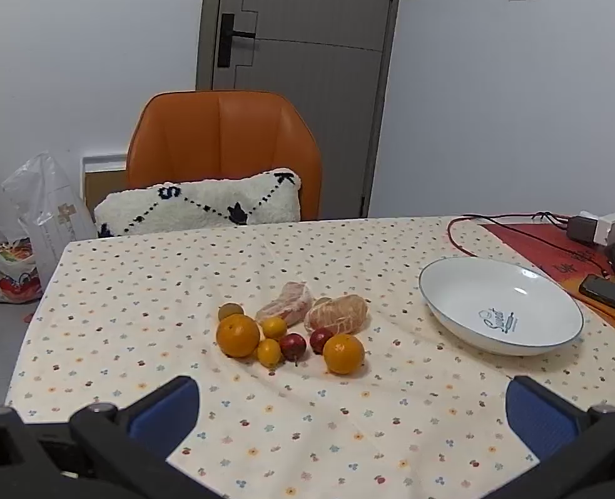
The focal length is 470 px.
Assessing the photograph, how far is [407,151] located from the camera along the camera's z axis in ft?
6.53

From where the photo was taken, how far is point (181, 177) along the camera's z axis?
106.1cm

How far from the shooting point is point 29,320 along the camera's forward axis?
5.342 feet

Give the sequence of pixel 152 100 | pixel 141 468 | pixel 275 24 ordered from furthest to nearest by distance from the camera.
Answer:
1. pixel 275 24
2. pixel 152 100
3. pixel 141 468

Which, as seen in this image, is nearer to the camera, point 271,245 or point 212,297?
point 212,297

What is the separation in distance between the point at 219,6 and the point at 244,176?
3.479 feet

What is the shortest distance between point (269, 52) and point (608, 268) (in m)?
1.65

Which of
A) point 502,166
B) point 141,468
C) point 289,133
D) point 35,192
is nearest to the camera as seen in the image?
point 141,468

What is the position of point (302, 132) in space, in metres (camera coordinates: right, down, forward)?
(-0.015, -0.289, 1.130)

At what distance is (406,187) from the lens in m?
2.02

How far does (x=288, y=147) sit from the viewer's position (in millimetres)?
1130

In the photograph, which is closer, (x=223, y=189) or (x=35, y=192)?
(x=223, y=189)

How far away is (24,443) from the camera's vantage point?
0.07 meters

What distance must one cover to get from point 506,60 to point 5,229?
2171 millimetres

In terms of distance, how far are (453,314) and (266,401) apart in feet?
0.86

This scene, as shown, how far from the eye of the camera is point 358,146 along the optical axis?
2244mm

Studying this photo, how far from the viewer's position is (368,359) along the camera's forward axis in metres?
0.46

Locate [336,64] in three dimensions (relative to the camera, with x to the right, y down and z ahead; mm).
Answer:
(121, -855, 2022)

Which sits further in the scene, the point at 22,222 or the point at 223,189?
the point at 22,222

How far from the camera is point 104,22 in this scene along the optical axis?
1634 mm

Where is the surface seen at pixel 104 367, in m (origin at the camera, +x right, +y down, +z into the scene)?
(-0.197, 0.110, 0.406)

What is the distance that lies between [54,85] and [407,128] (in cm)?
155.5

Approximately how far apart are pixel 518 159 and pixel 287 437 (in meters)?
1.28
